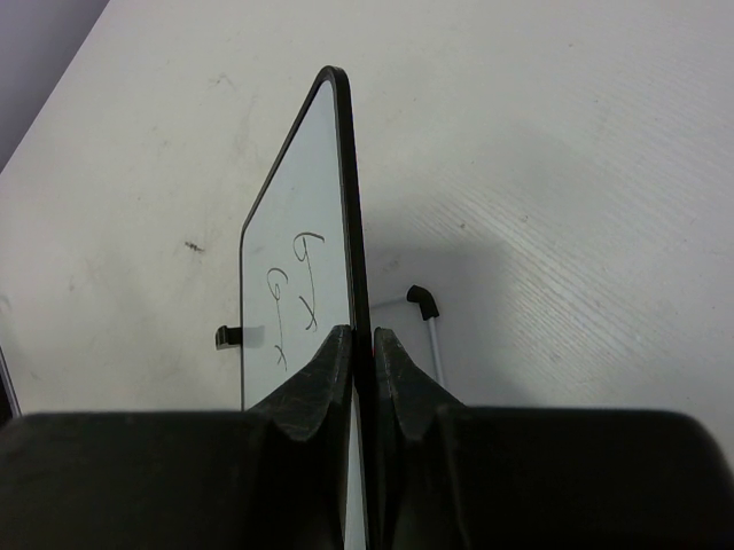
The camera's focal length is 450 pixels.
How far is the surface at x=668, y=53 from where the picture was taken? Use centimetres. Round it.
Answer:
Approx. 25 centimetres
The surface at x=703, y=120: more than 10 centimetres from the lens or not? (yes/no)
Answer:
Yes
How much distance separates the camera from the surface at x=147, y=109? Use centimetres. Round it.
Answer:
Approx. 49 centimetres
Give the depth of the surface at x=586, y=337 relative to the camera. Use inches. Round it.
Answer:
Approx. 10 inches
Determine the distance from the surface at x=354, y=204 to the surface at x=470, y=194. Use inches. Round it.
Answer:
Approx. 6 inches
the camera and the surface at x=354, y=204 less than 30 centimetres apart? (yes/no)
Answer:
Yes
